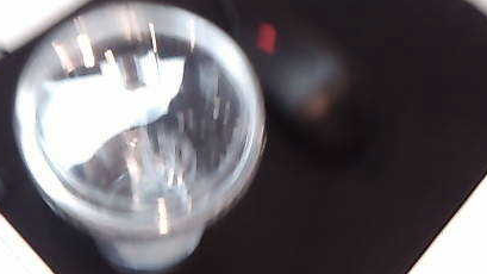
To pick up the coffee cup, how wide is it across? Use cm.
9.9 centimetres
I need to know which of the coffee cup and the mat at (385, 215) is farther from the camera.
the mat
